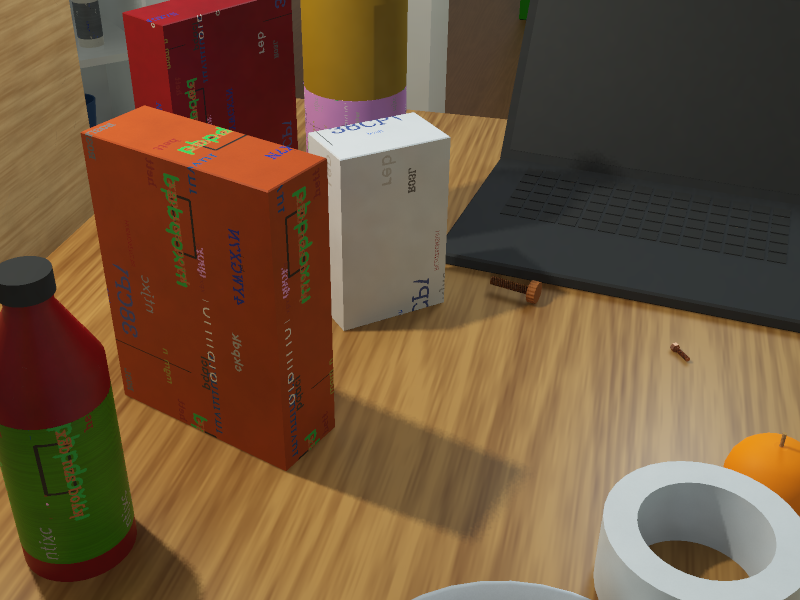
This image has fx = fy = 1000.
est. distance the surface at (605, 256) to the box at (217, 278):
41 centimeters
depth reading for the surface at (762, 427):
71 centimeters
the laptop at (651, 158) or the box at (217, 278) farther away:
the laptop
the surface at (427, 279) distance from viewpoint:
83 centimeters
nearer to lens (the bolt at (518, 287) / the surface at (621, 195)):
the bolt at (518, 287)
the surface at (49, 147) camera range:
127 centimeters
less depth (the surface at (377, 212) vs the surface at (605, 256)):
the surface at (377, 212)
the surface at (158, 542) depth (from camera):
61 centimeters
